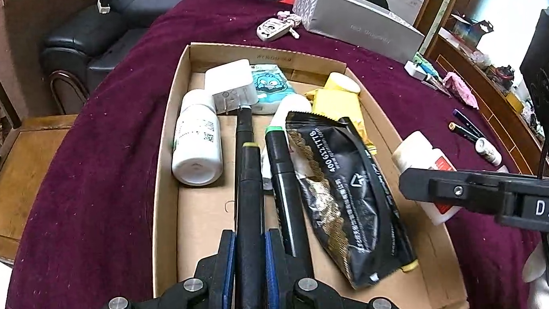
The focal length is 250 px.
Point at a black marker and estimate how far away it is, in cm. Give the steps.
Position in the image: (285, 182)
Edge pixels: (275, 204), (301, 199)
Size in pixels = √((301 - 275)² + (204 - 199)²) = 26 px
Real size ≈ 1.5 cm
Distance = focal length · real size / size in pixels = 250 · 1.5 / 26 = 14.4 cm
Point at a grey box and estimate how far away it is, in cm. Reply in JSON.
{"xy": [331, 12], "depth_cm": 38.7}
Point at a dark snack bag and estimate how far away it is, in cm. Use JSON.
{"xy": [353, 216], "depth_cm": 14.0}
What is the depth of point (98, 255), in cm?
12.3
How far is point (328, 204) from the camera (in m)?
0.148
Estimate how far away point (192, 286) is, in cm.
7.7
